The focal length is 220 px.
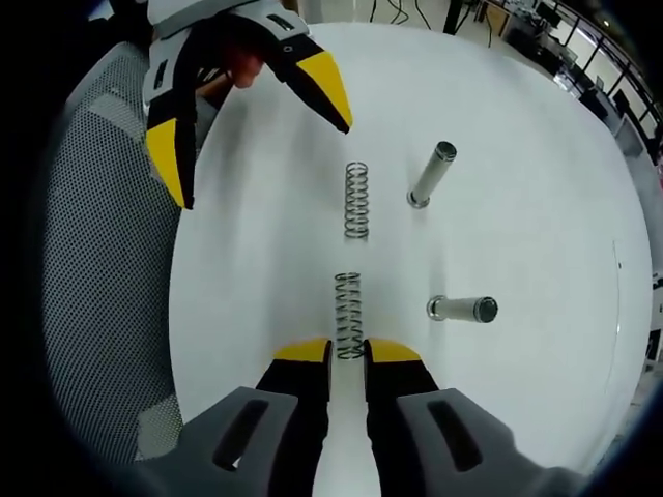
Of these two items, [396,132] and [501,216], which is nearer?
[501,216]

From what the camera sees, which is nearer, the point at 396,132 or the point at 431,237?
the point at 431,237

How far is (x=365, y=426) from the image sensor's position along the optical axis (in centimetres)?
10.9

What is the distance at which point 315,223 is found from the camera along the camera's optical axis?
14.8 cm

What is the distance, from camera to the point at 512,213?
0.144 metres

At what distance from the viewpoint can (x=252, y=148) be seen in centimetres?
17.1

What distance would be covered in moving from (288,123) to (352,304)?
165 millimetres

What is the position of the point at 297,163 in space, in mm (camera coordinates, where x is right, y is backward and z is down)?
(-33, -163, -66)

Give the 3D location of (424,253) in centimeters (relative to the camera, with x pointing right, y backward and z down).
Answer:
(5.6, -13.9, 0.4)

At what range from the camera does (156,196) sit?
155 mm

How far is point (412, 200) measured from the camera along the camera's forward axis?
148mm

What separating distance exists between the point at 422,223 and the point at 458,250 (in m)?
0.033

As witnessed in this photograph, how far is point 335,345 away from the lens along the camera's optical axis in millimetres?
126

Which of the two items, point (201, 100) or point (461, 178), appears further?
point (201, 100)

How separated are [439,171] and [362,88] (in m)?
0.153

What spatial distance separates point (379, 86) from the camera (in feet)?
0.617

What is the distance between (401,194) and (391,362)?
0.114 metres

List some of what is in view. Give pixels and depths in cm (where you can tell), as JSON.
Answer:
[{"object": "mesh chair", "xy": [103, 258]}, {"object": "pins", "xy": [433, 174], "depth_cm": 11.1}]
